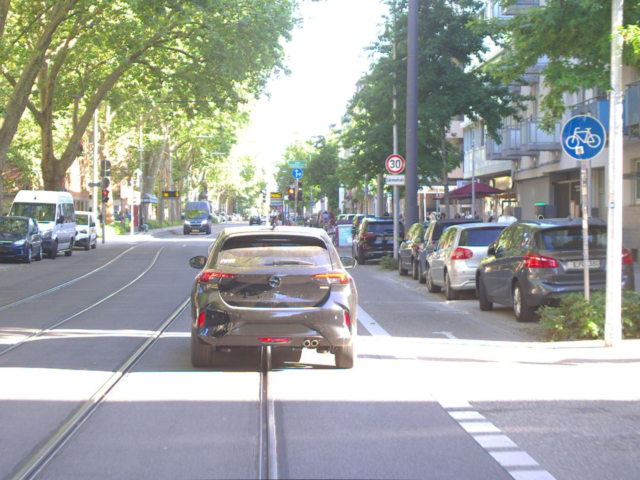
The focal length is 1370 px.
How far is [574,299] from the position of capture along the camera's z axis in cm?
1916

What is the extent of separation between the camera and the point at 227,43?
213 feet

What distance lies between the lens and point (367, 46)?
59.5 metres

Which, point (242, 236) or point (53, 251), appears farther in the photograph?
point (53, 251)

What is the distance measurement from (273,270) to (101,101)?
216 feet

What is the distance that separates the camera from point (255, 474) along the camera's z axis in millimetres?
8330

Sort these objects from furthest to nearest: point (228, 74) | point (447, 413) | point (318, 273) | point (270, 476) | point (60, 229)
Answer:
point (228, 74)
point (60, 229)
point (318, 273)
point (447, 413)
point (270, 476)

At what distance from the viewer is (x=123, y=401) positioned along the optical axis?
11636 mm

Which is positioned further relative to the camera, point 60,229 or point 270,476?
point 60,229

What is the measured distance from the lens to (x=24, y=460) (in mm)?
8711

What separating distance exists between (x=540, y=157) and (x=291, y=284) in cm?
4283

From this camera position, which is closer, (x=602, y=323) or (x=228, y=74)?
(x=602, y=323)

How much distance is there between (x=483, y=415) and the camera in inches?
432

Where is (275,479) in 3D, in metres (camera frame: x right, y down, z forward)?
(-0.27, 1.45, 8.34)

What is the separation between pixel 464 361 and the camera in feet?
49.8

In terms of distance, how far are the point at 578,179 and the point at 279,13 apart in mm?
19680

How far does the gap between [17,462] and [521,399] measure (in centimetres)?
480

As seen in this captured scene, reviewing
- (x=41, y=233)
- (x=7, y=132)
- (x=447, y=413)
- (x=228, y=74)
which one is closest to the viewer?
(x=447, y=413)

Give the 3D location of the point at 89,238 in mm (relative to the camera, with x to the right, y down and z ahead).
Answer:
(-9532, -58, 56535)

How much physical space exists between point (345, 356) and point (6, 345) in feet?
15.9

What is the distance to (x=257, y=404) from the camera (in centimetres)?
1134

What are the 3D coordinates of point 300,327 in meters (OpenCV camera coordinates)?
(-0.19, 0.83, 13.12)

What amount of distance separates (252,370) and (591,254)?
27.4ft
